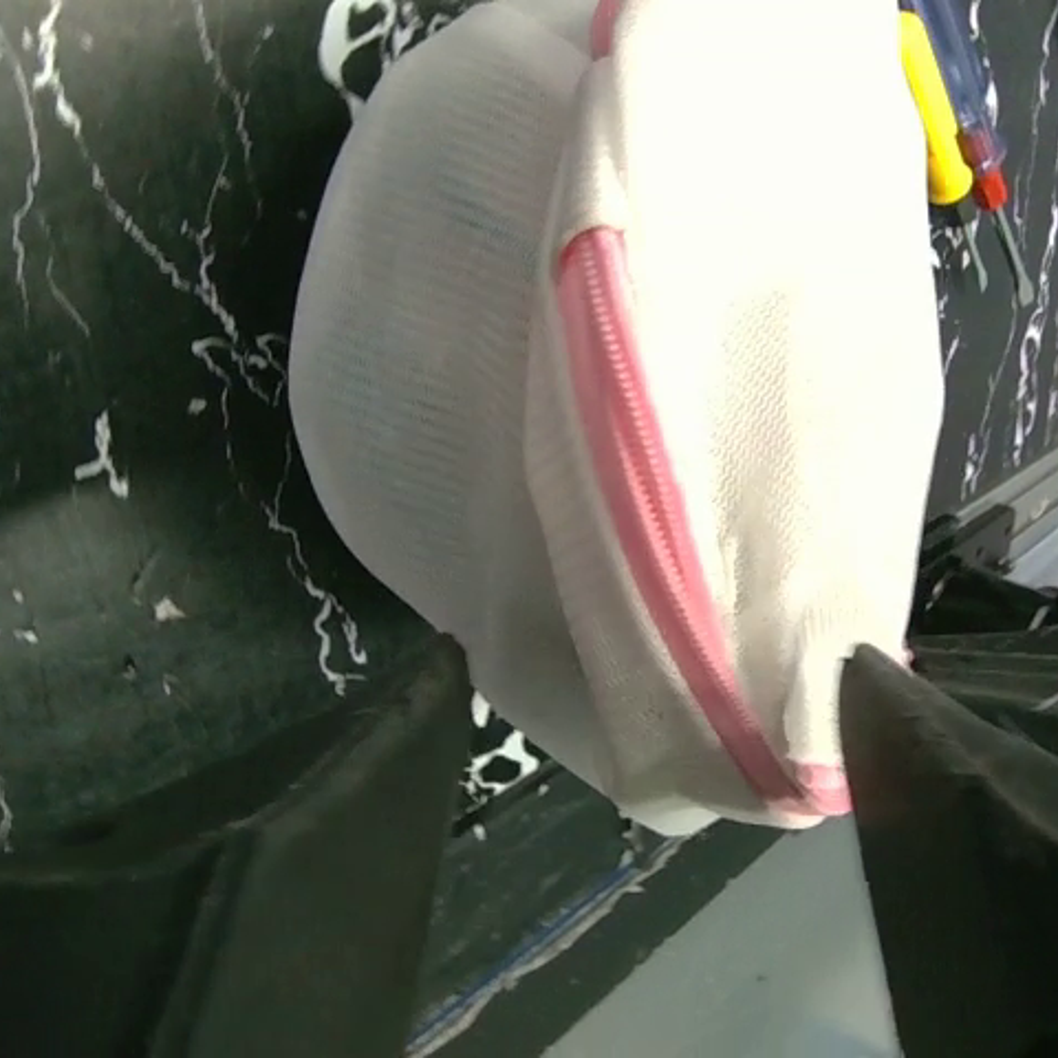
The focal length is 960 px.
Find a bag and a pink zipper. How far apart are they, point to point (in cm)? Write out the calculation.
Bag: pixel (620, 331), depth ≈ 11.9 cm
Pink zipper: pixel (624, 441), depth ≈ 12.0 cm
Gap in the image plane ≈ 1.4 cm
Depth gap = 12.0 - 11.9 = 0.1 cm
Distance = sqrt(gap in the image plane^2 + depth gap^2) = sqrt(1.4^2 + 0.1^2) = 1.4 cm
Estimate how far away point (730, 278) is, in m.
0.14
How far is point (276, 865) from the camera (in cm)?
7.7
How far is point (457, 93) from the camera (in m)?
0.14
